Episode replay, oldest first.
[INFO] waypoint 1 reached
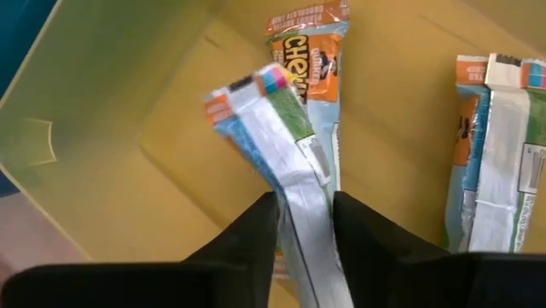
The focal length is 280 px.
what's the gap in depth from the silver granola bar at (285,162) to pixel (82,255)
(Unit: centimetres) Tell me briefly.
7.9 centimeters more distance.

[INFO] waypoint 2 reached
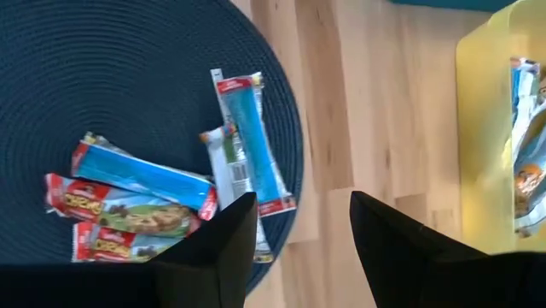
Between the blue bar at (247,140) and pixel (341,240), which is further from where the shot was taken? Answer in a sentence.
I think pixel (341,240).

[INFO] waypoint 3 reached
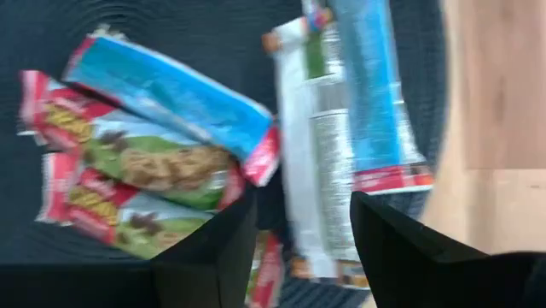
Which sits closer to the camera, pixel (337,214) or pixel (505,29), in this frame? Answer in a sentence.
It looks like pixel (337,214) is nearer.

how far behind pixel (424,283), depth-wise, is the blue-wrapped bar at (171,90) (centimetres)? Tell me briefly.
Approximately 7.6 centimeters.

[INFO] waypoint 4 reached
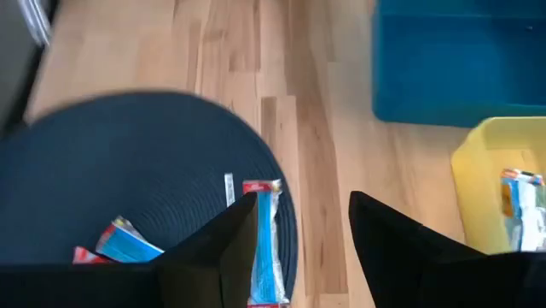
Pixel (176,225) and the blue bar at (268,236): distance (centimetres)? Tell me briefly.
Close to 10.8 centimeters.

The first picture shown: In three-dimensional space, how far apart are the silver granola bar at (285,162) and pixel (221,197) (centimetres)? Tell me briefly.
Roughly 6.7 centimeters.

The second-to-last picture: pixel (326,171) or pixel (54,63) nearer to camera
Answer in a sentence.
Pixel (326,171) is nearer.

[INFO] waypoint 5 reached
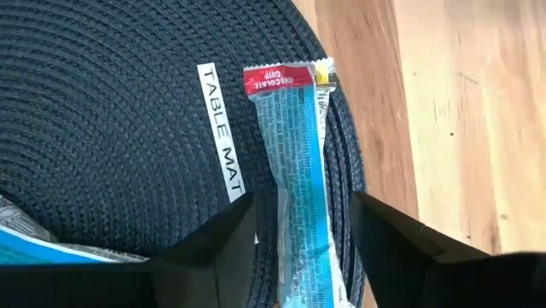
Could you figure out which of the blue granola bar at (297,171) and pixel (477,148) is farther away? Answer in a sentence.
Pixel (477,148) is farther.

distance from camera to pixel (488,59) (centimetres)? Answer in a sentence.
Its depth is about 15.1 centimeters.

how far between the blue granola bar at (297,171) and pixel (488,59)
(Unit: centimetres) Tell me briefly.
Roughly 12.8 centimeters in a straight line.

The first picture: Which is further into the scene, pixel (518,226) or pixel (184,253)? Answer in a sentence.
I think pixel (184,253).

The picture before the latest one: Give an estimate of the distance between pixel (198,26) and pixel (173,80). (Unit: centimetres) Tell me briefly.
Estimated: 9.5 centimeters.

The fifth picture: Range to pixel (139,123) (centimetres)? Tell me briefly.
Around 14.0 centimeters.

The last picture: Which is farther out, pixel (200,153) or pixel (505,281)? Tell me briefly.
pixel (200,153)

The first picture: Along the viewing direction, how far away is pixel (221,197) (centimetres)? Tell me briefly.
Maybe 16.1 centimeters.

